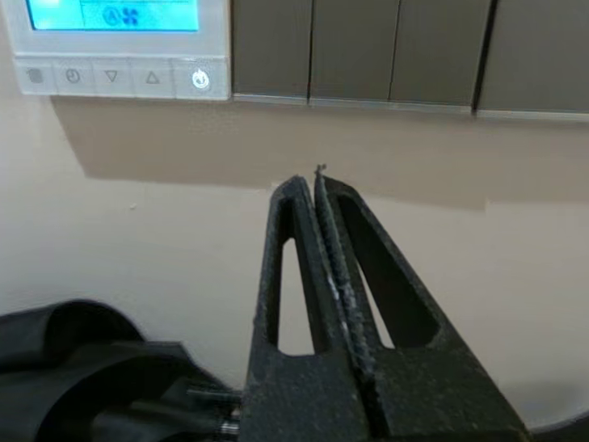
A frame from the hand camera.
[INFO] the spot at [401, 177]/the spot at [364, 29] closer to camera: The spot at [364, 29].
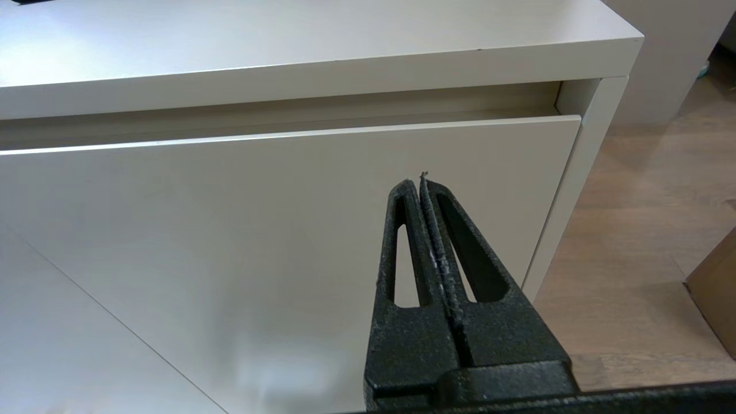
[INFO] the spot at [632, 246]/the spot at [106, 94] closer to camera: The spot at [106, 94].
